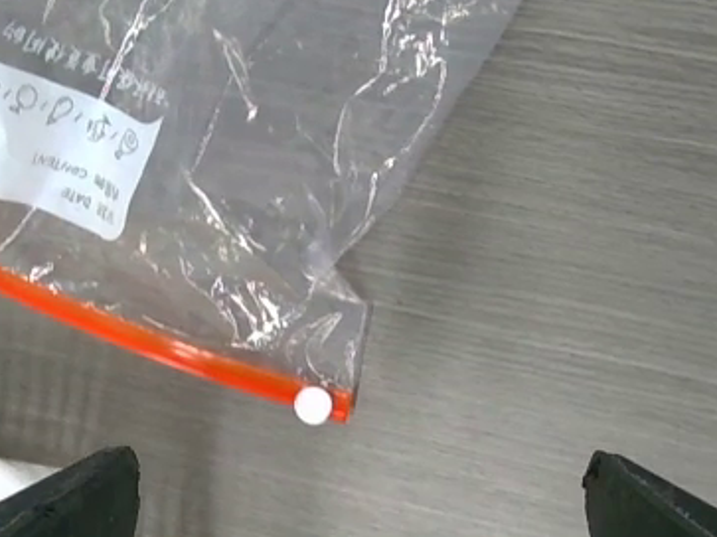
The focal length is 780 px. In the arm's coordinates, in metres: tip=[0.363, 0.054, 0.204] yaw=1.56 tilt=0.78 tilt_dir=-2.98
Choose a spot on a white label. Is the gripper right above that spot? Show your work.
White label: pixel (34, 141)
Spot straight below the gripper: (439, 372)
Error right in the picture ≈ -0.162 m
Error up in the picture ≈ 0.094 m
Picture right, in the arm's axes = (cos(yaw), sin(yaw)) = (cos(1.56), sin(1.56)) = (0.011, 1.000)
Picture up, in the arm's axes = (-sin(yaw), cos(yaw)) = (-1.000, 0.011)
Move = error right × picture right + error up × picture up = -0.162 × (0.011, 1.000) + 0.094 × (-1.000, 0.011) = (-0.096, -0.161) m
New position = tip + move = (0.363, 0.054) + (-0.096, -0.161) = (0.267, -0.107) m
Length of the move = √((-0.096)² + (-0.161)²) = 0.187 m
Lined up (within 0.02 m)? 0.187 ≥ 0.02, so no
